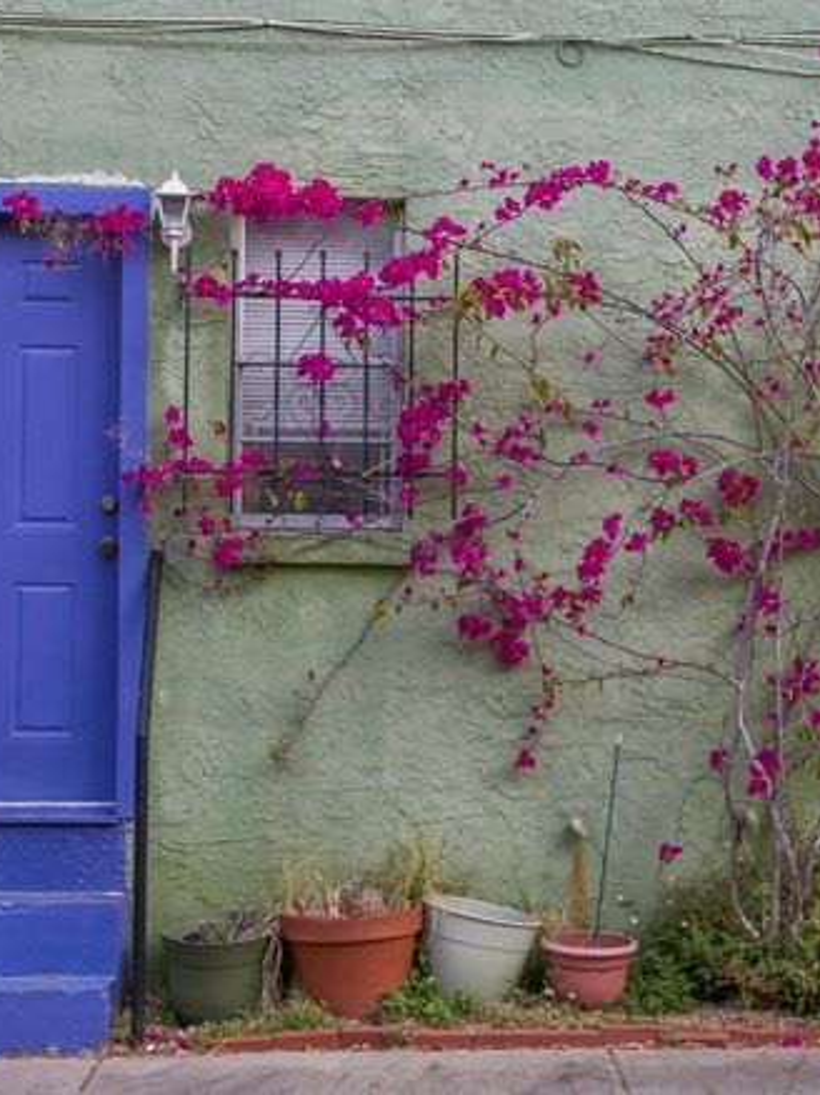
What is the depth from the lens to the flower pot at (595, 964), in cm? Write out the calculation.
Edges: (540, 948), (639, 948)
True span across the view ≈ 31.8 cm
Span in the image = 639 - 540 = 99 px
Focal length ≈ 1920 px
Depth = focal length · true span / span in the image = 1920 · 31.8 / 99 = 616.7 cm
